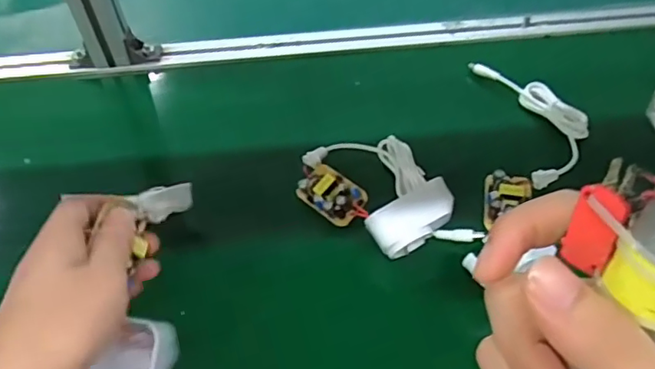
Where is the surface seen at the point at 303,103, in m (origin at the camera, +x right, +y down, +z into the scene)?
(-0.033, -0.109, 0.730)

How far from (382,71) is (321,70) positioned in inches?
3.13

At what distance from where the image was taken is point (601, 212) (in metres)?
0.168

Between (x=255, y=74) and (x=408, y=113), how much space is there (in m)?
0.207

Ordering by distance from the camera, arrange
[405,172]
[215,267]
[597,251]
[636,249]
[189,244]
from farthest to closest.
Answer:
[189,244] > [215,267] > [405,172] > [597,251] > [636,249]

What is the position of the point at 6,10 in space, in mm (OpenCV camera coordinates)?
(-514, -279, 869)

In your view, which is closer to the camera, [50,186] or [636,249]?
[636,249]

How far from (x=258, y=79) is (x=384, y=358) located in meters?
0.424

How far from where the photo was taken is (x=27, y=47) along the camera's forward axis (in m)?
0.898

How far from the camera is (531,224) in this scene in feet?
0.624

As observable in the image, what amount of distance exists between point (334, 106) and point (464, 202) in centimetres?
22.6

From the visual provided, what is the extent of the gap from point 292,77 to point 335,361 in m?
0.410

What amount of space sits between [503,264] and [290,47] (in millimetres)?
529

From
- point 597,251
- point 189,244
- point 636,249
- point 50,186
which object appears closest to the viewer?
point 636,249

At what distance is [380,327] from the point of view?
0.434m

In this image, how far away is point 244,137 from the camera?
2.439ft

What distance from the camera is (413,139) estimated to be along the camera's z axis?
714 millimetres

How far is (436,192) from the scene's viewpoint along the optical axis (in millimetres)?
417

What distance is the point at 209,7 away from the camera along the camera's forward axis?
1024 mm

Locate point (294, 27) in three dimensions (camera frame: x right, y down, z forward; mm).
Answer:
(-63, -302, 1040)

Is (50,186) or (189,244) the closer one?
(189,244)

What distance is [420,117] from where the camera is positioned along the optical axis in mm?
698

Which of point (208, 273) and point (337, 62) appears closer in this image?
point (208, 273)
